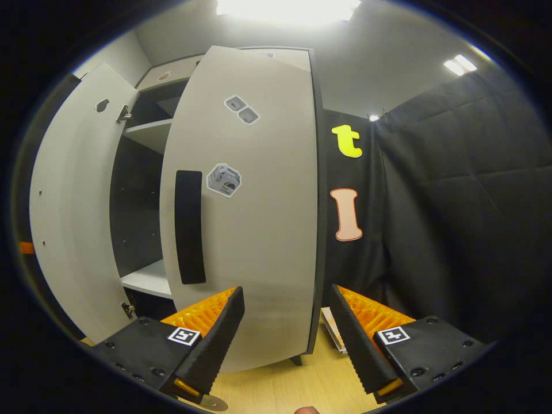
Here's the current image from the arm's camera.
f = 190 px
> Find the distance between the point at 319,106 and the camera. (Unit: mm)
336 mm
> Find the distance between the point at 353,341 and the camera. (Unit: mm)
71 mm
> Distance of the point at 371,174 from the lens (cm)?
100.5 cm
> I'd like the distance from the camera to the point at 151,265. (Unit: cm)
49.7 cm
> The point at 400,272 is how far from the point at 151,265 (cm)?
113.7 cm
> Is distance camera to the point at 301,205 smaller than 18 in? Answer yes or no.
yes
